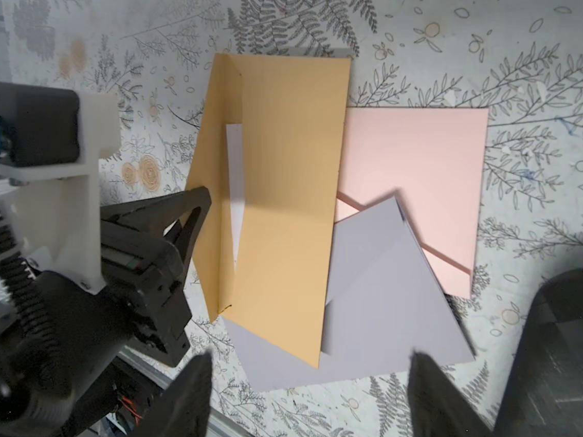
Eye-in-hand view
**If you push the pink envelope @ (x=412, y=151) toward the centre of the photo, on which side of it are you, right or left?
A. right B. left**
A

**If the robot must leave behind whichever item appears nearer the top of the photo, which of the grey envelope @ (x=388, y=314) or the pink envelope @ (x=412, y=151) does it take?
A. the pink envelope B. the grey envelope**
B

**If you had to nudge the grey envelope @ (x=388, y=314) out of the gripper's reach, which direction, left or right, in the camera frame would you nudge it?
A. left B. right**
B

